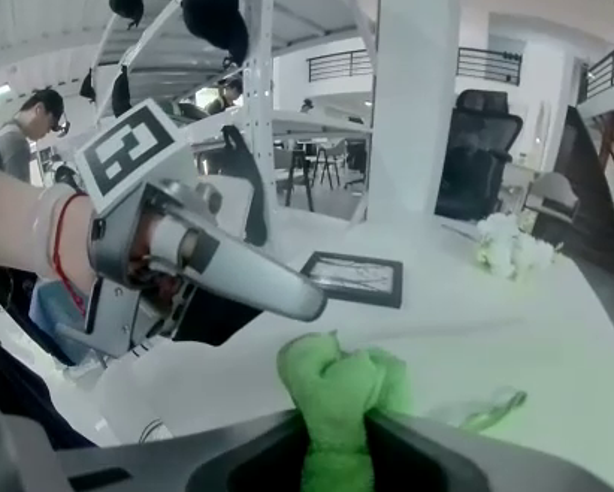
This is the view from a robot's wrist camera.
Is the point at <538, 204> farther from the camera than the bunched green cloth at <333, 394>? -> yes
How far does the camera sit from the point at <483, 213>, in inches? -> 40.4
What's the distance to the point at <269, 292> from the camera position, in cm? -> 12.9
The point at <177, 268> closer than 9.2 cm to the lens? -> no
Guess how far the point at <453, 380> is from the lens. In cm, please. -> 16.0
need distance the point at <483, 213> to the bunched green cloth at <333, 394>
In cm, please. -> 136.3
